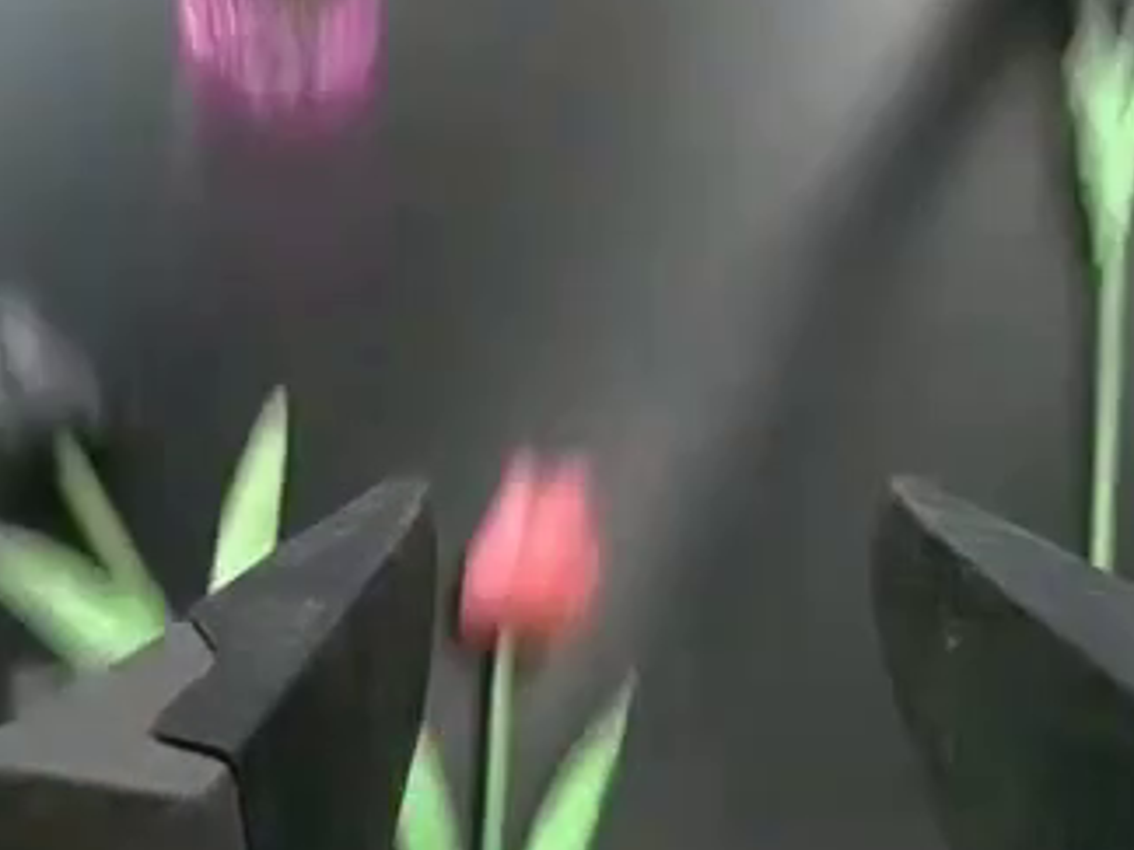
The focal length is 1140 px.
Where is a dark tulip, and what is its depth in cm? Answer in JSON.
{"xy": [15, 369], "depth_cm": 28.3}
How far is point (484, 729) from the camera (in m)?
0.300
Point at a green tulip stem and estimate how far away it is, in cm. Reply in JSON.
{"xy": [505, 648], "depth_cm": 30.7}
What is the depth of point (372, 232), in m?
0.359
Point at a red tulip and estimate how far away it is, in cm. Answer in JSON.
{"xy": [537, 543], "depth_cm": 29.8}
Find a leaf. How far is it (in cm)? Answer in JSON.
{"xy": [561, 837], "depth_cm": 29.1}
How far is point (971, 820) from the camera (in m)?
0.086
